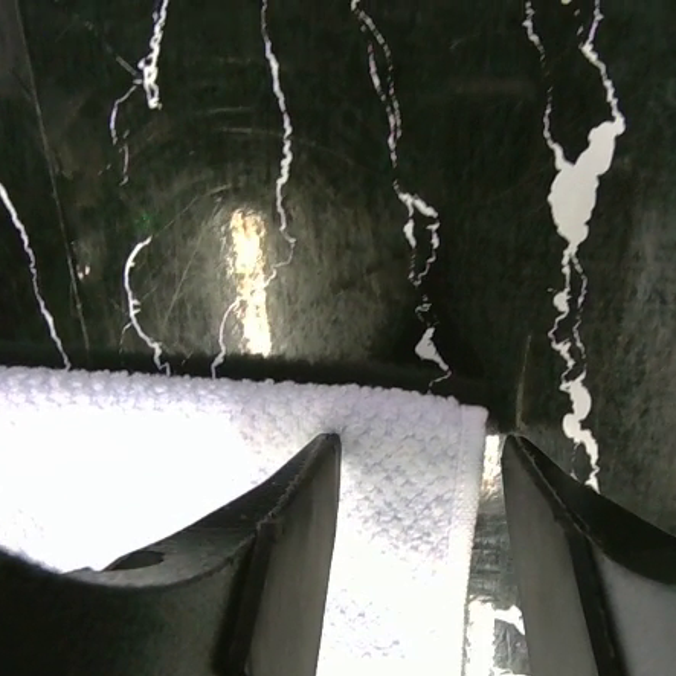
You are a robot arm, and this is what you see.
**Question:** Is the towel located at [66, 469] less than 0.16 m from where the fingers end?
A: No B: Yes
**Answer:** B

